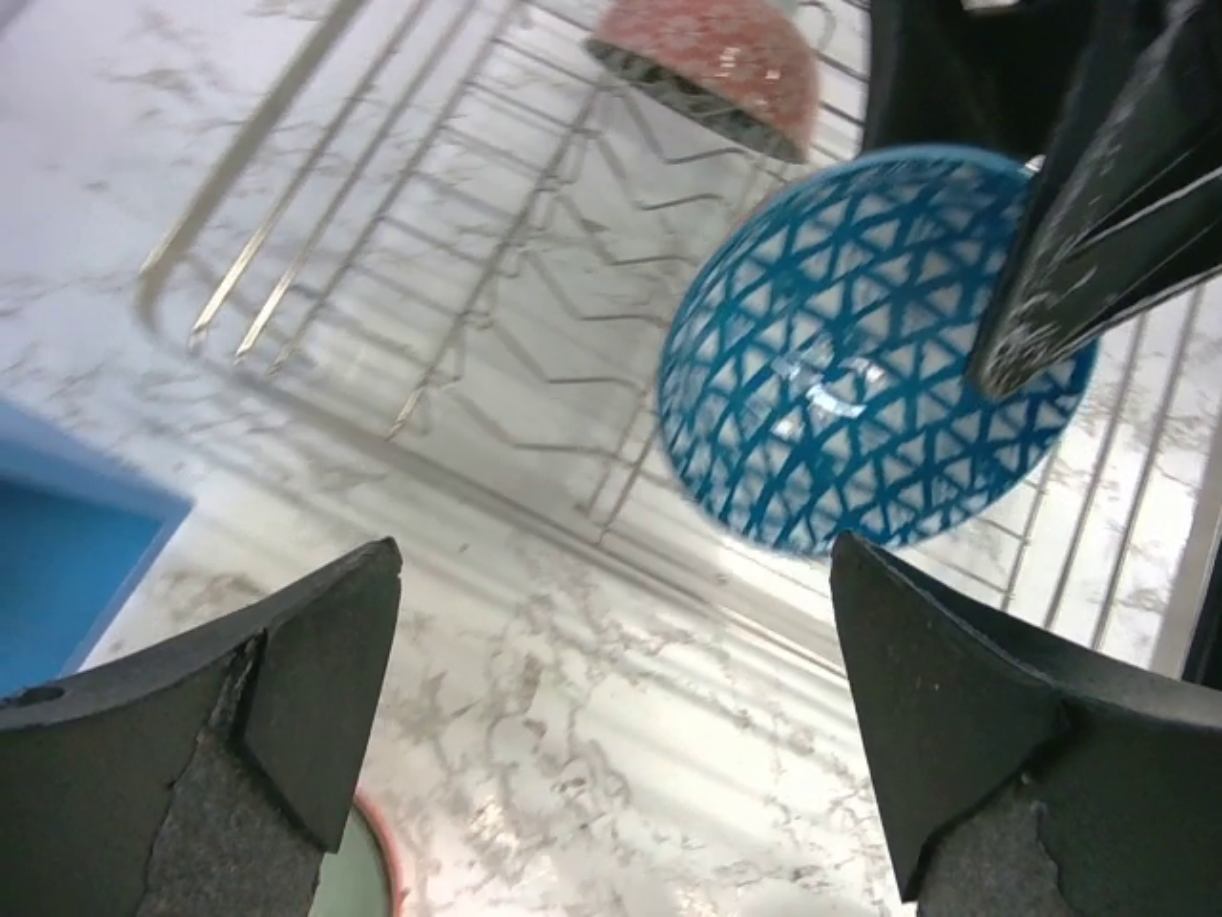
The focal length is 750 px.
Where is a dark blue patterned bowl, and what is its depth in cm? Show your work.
Position in the image: (821, 415)
Endpoints: (800, 181), (929, 535)
Size in the image = sqrt((929 - 800)^2 + (535 - 181)^2) = 377 px
Real size: about 11.1 cm
Depth = focal length * real size / size in the image = 750 * 11.1 / 377 = 22.1 cm
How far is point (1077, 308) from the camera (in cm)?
17.6
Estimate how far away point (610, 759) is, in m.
0.35
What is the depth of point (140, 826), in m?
0.07
